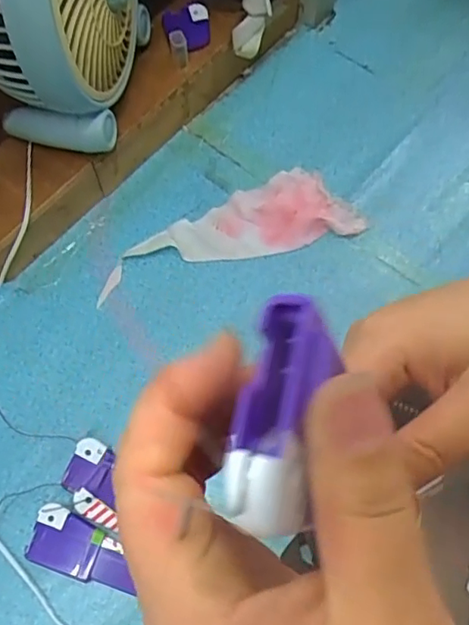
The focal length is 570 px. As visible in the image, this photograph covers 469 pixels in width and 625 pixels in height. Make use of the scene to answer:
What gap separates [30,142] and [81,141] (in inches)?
2.45

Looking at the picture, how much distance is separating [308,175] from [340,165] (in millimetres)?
45

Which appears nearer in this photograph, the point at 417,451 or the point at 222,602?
the point at 222,602

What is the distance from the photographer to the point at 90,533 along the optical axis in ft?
1.639

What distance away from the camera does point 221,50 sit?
2.229 ft

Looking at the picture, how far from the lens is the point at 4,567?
495 millimetres

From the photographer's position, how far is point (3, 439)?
21.33 inches

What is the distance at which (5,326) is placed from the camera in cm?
58.5

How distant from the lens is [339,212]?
641 millimetres

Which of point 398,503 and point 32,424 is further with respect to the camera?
point 32,424

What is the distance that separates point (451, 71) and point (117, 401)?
56.8 cm

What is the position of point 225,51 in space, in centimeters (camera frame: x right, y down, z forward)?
(-1.2, -30.1, 68.4)

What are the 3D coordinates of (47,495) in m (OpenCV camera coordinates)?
(-0.175, 0.171, 0.515)

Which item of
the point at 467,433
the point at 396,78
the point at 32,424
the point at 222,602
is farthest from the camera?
the point at 396,78

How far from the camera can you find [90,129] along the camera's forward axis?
573 millimetres

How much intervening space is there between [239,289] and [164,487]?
495mm

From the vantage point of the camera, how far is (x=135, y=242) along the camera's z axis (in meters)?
0.630

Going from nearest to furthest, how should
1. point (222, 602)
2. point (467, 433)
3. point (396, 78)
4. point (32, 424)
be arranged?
1. point (222, 602)
2. point (467, 433)
3. point (32, 424)
4. point (396, 78)

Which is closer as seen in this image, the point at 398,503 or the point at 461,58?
the point at 398,503

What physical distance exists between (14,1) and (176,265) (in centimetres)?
27.8

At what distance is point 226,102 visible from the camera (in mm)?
724

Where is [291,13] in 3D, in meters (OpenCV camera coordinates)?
(0.069, -0.372, 0.745)

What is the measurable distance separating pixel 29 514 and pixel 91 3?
455mm
